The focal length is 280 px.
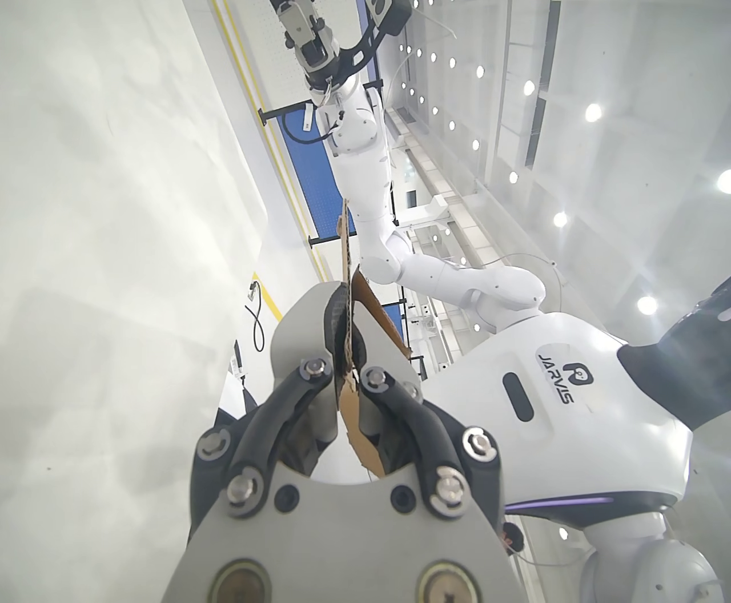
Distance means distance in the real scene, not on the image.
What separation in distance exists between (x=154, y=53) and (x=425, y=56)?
7499 millimetres

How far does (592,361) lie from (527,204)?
18.135ft

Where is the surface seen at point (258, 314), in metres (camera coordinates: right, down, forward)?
(-0.615, 0.052, 1.859)

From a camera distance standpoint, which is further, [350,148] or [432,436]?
[350,148]

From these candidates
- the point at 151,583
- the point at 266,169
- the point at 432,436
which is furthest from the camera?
the point at 266,169

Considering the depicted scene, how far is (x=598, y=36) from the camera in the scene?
2.769 meters

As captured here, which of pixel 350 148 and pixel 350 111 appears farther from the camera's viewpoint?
pixel 350 148

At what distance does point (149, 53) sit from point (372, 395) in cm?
50.0

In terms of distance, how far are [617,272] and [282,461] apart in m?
5.035

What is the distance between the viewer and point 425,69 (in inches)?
225.29

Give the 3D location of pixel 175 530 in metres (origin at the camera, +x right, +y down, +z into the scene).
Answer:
(-0.171, 0.221, 0.252)

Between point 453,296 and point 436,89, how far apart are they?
7133 millimetres

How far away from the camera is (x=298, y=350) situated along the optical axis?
100 mm

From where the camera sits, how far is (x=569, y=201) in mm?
3948

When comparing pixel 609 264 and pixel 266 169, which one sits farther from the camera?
pixel 609 264

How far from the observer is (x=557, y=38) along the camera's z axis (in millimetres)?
3227

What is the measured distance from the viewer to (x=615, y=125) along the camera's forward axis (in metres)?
3.018

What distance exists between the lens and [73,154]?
21.3 cm

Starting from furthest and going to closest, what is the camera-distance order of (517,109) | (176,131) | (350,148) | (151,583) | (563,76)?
(517,109), (563,76), (350,148), (176,131), (151,583)

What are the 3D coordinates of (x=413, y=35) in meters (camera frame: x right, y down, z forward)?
(1.335, -5.628, 5.323)

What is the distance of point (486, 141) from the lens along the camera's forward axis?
511.0 cm

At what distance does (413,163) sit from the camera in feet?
20.754

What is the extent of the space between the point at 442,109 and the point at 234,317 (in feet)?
23.739
